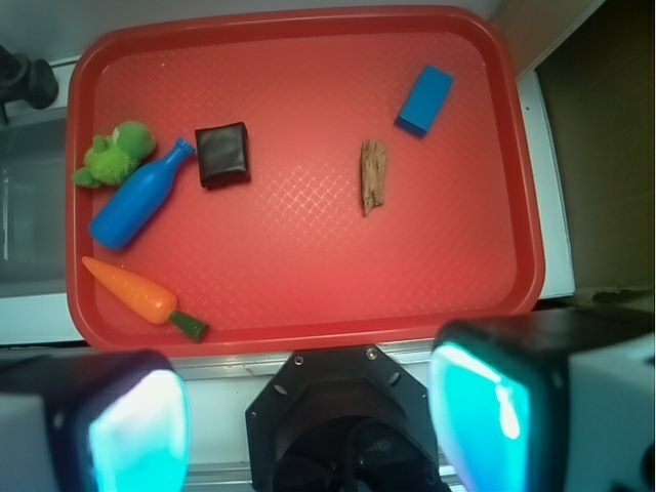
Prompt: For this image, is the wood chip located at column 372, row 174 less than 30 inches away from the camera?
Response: yes

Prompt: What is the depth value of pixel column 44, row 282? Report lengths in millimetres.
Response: Somewhere near 315 millimetres.

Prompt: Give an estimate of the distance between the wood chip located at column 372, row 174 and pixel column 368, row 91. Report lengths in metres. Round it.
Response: 0.09 metres or so.

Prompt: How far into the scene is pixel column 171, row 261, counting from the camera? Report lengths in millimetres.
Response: About 308 millimetres.

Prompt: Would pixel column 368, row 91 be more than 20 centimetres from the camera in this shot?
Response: yes

